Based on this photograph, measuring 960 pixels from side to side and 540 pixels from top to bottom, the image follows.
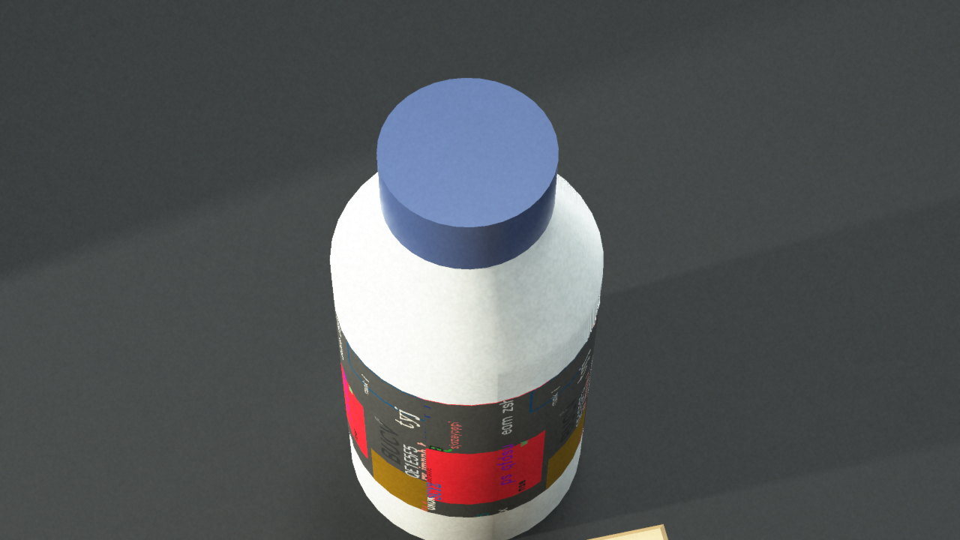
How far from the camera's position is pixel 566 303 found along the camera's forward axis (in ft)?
1.064

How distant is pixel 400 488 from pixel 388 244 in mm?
72

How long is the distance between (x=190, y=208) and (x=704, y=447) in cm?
13.0

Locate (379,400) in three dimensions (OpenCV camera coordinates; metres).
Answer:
(-0.019, 0.024, 0.343)

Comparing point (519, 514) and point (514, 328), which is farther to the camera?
point (519, 514)

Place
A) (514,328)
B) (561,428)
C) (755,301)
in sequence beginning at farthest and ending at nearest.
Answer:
1. (755,301)
2. (561,428)
3. (514,328)

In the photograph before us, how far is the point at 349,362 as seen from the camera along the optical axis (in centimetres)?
34.6

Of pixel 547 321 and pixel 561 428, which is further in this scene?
pixel 561 428

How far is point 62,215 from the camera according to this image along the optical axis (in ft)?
1.404

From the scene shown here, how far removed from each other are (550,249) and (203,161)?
14.2 centimetres

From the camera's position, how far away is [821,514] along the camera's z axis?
1.283ft

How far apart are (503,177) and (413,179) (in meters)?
0.015

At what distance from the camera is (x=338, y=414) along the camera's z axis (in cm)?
40.2

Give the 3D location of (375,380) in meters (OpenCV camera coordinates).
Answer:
(-0.019, 0.020, 0.337)

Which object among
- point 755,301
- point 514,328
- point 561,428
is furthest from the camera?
point 755,301

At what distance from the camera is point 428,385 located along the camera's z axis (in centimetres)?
32.8

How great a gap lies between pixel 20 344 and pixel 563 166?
13.0cm

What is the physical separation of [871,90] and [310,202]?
0.450ft

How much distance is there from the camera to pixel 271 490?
1.289 feet

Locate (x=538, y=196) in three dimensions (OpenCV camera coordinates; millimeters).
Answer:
(10, -12, 303)

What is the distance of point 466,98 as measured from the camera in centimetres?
31.3

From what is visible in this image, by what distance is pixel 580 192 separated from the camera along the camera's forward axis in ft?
1.420
